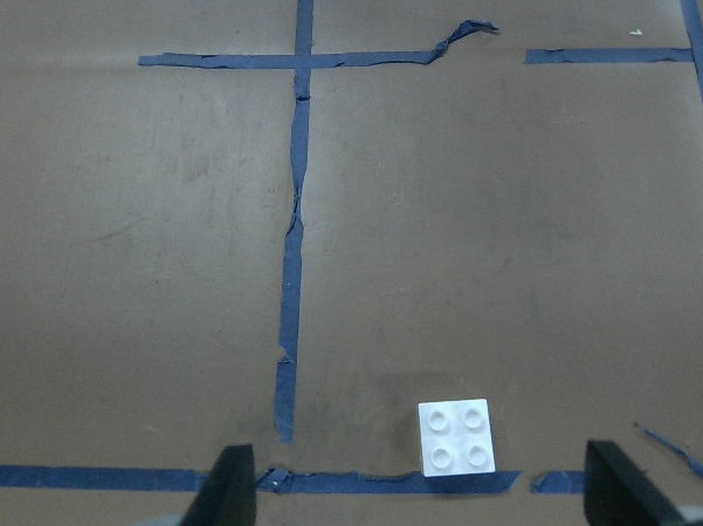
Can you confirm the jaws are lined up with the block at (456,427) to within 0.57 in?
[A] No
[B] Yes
[A]

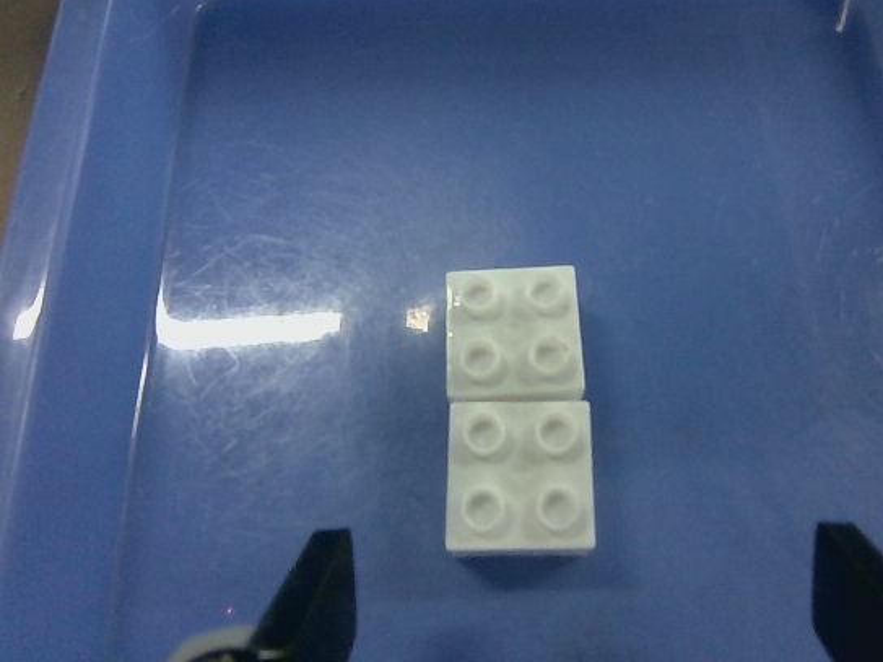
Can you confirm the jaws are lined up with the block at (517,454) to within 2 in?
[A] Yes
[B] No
[A]

